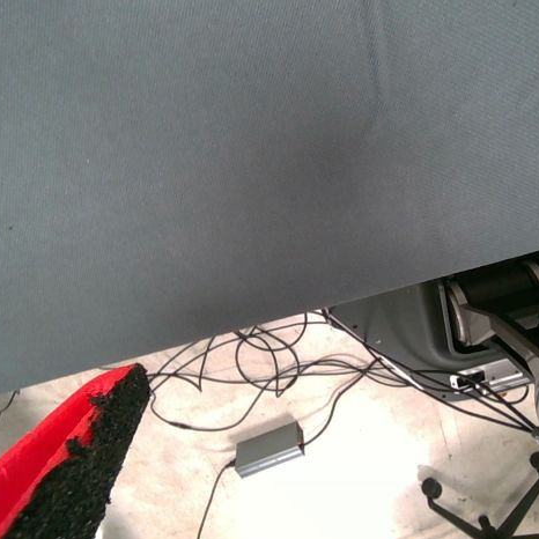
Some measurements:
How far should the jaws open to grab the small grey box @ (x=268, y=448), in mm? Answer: I'd say 93 millimetres.
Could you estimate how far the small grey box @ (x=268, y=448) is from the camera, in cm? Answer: Looks like 126.3 centimetres.
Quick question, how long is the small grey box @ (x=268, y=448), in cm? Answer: Maybe 20.9 centimetres.
